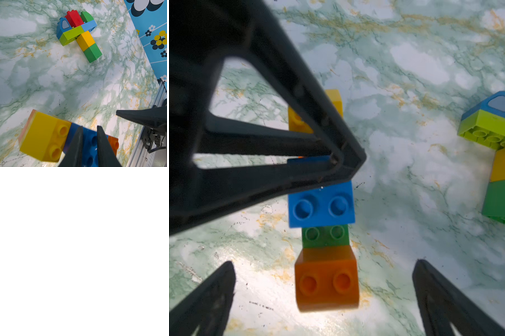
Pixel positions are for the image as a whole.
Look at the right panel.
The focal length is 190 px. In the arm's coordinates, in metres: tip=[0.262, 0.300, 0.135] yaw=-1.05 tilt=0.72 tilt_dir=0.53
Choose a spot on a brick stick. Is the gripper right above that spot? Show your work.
Brick stick: at (321, 206)
Spot straight below the gripper: (320, 271)
Offset right in the picture: about 0.001 m
Offset up in the picture: about 0.030 m
Picture right, in the arm's axes = (cos(yaw), sin(yaw)) = (cos(-1.05), sin(-1.05)) = (0.498, -0.867)
Picture up, in the arm's axes = (-sin(yaw), cos(yaw)) = (0.867, 0.498)
Move = offset right * picture right + offset up * picture up = 0.001 * (0.498, -0.867) + 0.030 * (0.867, 0.498) = (0.027, 0.014) m
Goal = tip + move = (0.262, 0.300) + (0.027, 0.014) = (0.289, 0.314) m
Distance to move = sqrt(0.027^2 + 0.014^2) = 0.030 m
Lined up (within 0.02 m)? 0.030 >= 0.02, so no
